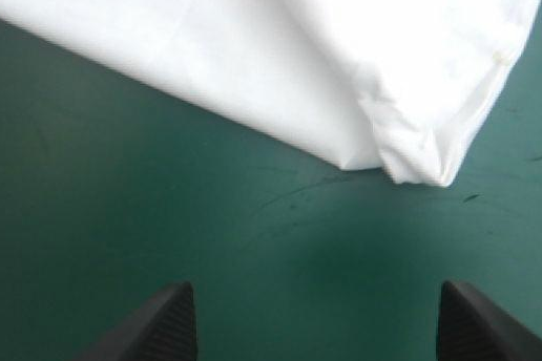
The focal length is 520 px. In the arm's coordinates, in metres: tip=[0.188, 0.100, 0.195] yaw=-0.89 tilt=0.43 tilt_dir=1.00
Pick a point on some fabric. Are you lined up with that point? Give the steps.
Fabric: pixel (372, 61)
Going straight down, the gripper lands at: (342, 265)
Error right in the picture ≈ 0.011 m
Error up in the picture ≈ 0.091 m
Picture right, in the arm's axes = (cos(yaw), sin(yaw)) = (cos(-0.89), sin(-0.89)) = (0.629, -0.777)
Picture up, in the arm's axes = (-sin(yaw), cos(yaw)) = (0.777, 0.629)
Move = error right × picture right + error up × picture up = 0.011 × (0.629, -0.777) + 0.091 × (0.777, 0.629) = (0.078, 0.049) m
Target = tip + move = (0.188, 0.100) + (0.078, 0.049) = (0.266, 0.149) m
Length of the move = √(0.078² + 0.049²) = 0.092 m
Lined up (within 0.02 m)? 0.092 ≥ 0.02, so no
